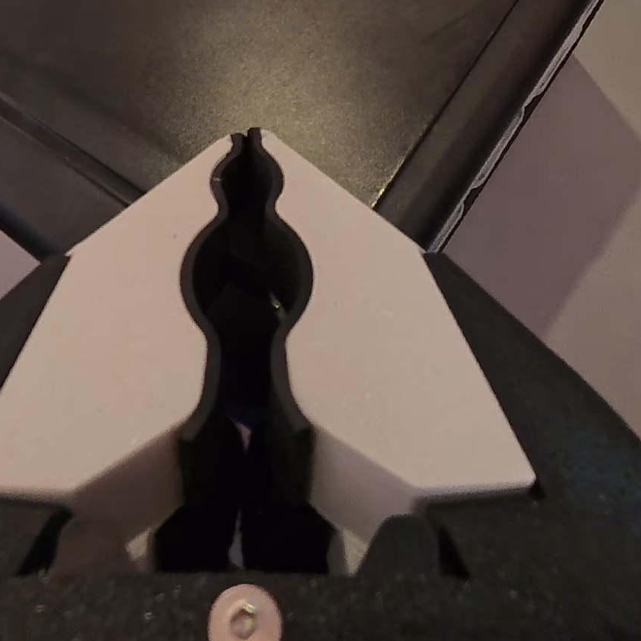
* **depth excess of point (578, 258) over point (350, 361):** 272 mm
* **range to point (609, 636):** 62 mm
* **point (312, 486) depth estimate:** 79 mm
